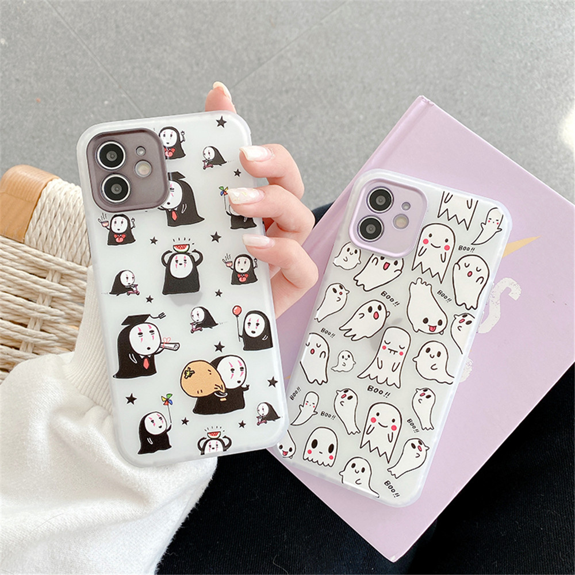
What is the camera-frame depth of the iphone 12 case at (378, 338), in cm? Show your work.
Edges: (440, 185), (338, 484)
Physical span across the view ≈ 15.2 cm
Apparent span = sqrt((440 - 338)^2 + (484 - 185)^2) = 316 px
Focal length ≈ 580 px
Distance = focal length * physical span / apparent span = 580 * 15.2 / 316 = 27.9 cm
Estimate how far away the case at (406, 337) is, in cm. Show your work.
Edges: (439, 185), (339, 484)
Physical span across the view ≈ 15.2 cm
Apparent span = sqrt((439 - 339)^2 + (484 - 185)^2) = 315 px
Distance = focal length * physical span / apparent span = 580 * 15.2 / 315 = 28.0 cm
